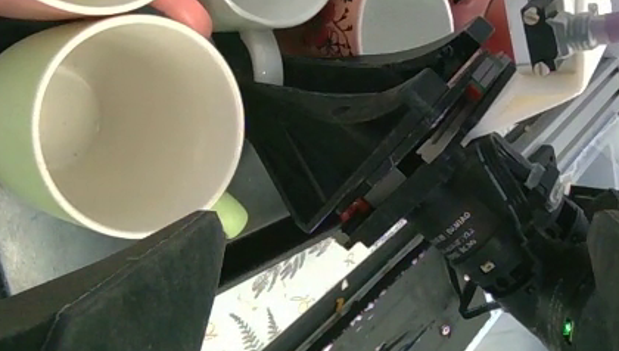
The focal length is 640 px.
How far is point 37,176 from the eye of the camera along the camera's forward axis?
0.223 meters

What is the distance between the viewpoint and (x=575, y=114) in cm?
69.4

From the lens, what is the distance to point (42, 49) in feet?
0.757

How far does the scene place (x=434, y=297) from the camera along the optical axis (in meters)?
0.538

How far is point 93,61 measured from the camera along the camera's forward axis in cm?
29.3

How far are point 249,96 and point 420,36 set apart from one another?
10.6cm

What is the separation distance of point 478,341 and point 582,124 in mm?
294

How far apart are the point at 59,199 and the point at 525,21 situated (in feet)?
0.542

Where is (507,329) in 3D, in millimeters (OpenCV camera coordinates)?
(203, 158, 633)

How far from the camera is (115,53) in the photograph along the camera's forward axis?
0.904 ft

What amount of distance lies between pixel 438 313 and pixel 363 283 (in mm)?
98

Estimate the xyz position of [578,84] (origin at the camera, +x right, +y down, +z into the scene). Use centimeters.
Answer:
(9.5, -3.2, 21.0)

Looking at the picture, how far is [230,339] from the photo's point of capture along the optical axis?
0.407 m

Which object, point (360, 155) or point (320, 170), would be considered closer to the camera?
point (360, 155)

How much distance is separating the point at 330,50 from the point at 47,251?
167 mm

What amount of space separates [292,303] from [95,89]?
0.198 m

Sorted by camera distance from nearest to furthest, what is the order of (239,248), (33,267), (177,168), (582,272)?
(582,272) → (177,168) → (33,267) → (239,248)

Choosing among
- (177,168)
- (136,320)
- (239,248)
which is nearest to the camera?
(136,320)

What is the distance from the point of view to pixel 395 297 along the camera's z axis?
1.658 feet

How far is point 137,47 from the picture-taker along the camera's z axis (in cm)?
26.4

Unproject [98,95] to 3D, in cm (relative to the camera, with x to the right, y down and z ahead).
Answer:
(-9.7, -3.8, 31.4)

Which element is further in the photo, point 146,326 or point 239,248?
point 239,248

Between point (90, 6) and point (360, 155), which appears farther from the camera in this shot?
point (360, 155)
